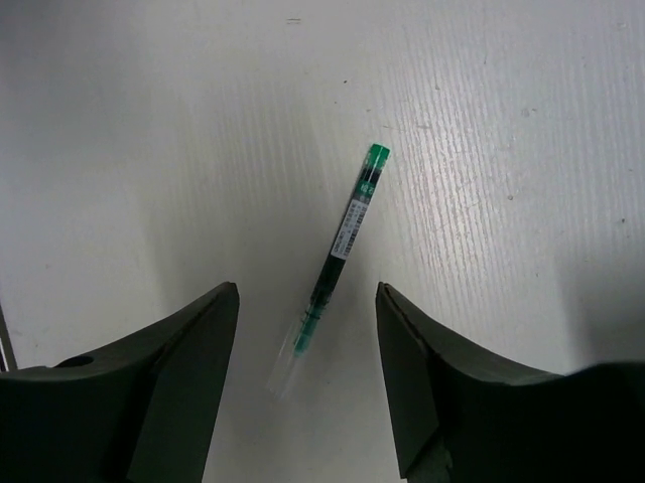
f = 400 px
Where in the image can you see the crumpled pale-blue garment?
no crumpled pale-blue garment in view

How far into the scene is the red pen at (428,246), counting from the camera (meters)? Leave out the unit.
can't see any red pen

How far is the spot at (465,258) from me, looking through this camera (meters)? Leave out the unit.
0.198

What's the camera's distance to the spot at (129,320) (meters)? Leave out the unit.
0.223

